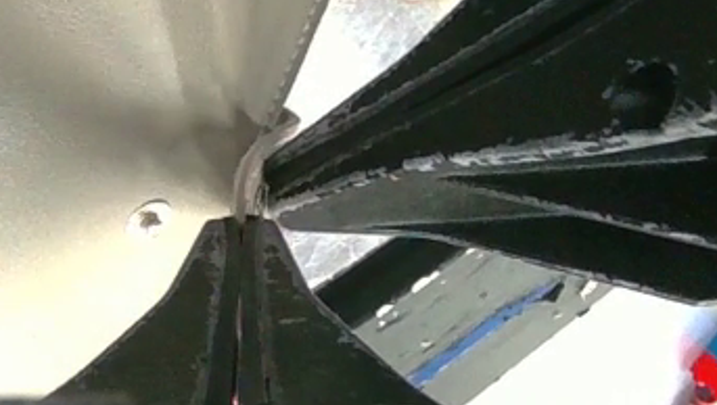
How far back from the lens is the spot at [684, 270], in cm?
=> 15.7
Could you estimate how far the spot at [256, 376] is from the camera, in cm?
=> 8.7
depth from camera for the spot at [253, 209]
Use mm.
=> 152
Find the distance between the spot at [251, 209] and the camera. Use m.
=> 0.151
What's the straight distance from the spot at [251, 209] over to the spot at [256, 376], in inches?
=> 2.6
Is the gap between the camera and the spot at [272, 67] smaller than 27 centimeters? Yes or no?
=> yes
